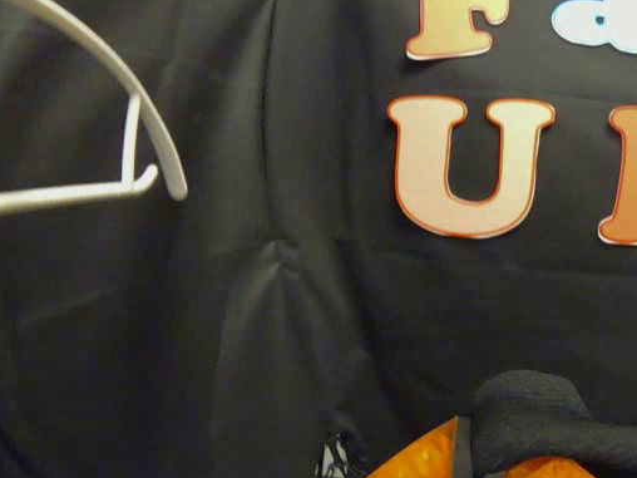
A string stretched from the spot at pixel <146, 335> to the spot at pixel <414, 249> would measure 52.1 cm.
The estimated depth of the spot at pixel <566, 200> from the camera is 62.1 cm.
The estimated distance from the spot at pixel <176, 109> to the spot at pixel <566, 200> is 71.2 cm.
distance from the spot at pixel <178, 321> to the spot at pixel <474, 305> is roughly 55.1 cm
